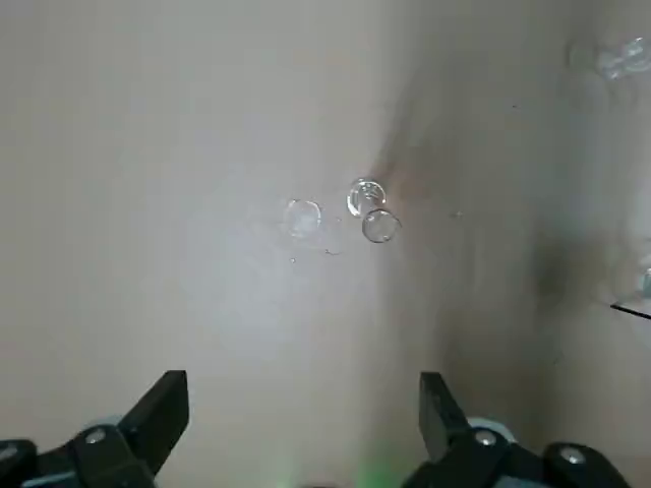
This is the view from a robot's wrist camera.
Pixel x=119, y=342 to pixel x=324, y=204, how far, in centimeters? From pixel x=119, y=342 to pixel x=324, y=204 it is 40.7cm.
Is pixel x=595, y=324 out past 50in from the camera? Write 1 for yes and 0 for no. 0
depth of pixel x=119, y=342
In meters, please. The depth of pixel x=119, y=342 is 0.644m.
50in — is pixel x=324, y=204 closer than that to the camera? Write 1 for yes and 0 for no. 1
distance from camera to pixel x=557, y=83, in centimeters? The distance from the camera to pixel x=557, y=83 is 53.2cm.
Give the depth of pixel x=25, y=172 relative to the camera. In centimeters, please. Pixel x=25, y=172 has a depth from the camera of 58.3cm.
